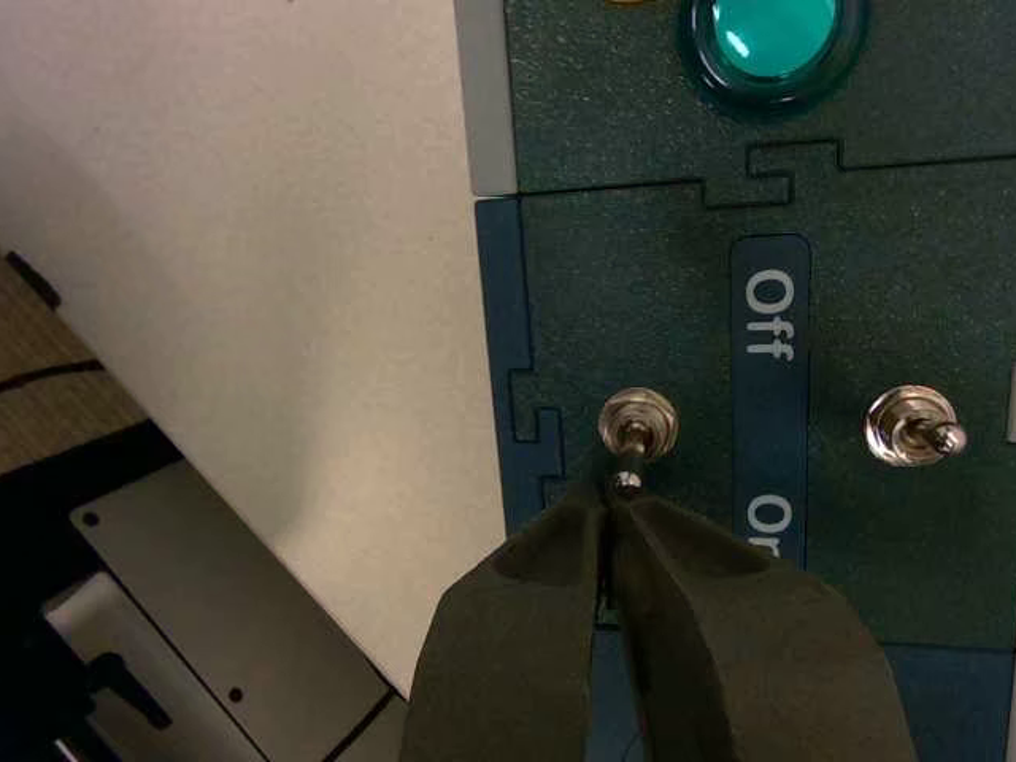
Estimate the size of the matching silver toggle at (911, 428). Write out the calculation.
Physical size ≈ 1.6 cm
Edge pixels: (895, 388), (925, 463)
Size in the image = √((925 - 895)² + (463 - 388)²) = 81 px
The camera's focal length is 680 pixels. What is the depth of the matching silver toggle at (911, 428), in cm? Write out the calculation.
Depth = focal length · physical size / size in the image = 680 · 1.6 / 81 = 13.4 cm
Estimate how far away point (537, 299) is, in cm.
15.1
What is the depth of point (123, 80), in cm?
25.1
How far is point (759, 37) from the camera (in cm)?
12.2
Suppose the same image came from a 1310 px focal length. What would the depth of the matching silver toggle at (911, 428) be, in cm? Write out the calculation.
Depth = focal length · physical size / size in the image = 1310 · 1.6 / 81 = 25.9 cm
